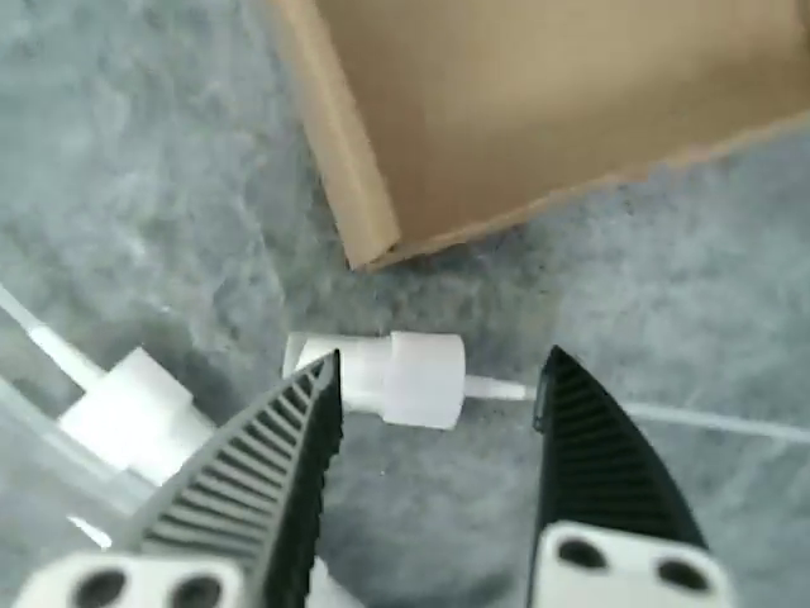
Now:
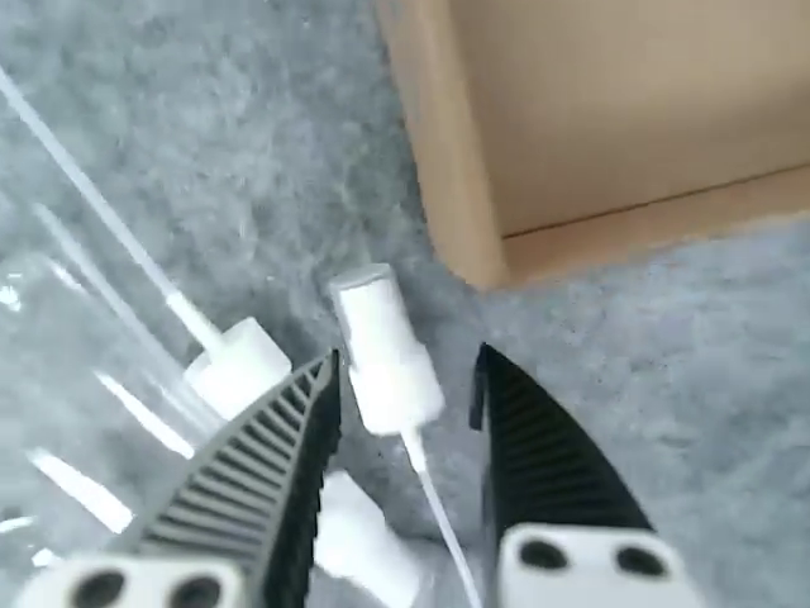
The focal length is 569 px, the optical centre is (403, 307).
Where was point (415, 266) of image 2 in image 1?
[332, 285]
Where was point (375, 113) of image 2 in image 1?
[271, 124]
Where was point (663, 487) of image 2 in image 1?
hidden
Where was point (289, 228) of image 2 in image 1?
[183, 251]
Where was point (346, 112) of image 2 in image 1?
[239, 125]
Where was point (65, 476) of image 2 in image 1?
out of view
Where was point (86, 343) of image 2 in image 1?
out of view
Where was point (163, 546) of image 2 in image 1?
on the gripper
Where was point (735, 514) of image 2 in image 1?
hidden
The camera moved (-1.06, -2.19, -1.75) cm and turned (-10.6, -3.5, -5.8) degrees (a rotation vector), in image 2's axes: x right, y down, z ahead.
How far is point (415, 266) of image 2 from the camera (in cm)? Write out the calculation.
Match in image 1: (332, 285)
Lens distortion: small
With the camera's turn undone = (332, 285) rotated by (10.6, 3.5, 5.8) degrees = (374, 173)
Disparity in y = 173 - 266 = -93 px
Pixels from centre = 173 - 307 = -134 px
Depth = (focal length * move down - pixels from centre * move ahead) / disparity = (569 * (-2.19) - (-134) * (-1.75)) / (-93) = (-1246.11 - 234.5) / (-93) = -1480.61 / (-93) = 15.9 cm
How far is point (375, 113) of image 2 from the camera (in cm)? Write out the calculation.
Match in image 1: (271, 124)
Lens distortion: small
With the camera's turn undone = (271, 124) rotated by (10.6, 3.5, 5.8) degrees = (324, -10)
Disparity in y = -10 - 113 = -123 px
Pixels from centre = -10 - 307 = -317 px
Depth = (focal length * move down - pixels from centre * move ahead) / disparity = (569 * (-2.19) - (-317) * (-1.75)) / (-123) = (-1246.11 - 554.75) / (-123) = -1800.86 / (-123) = 14.6 cm
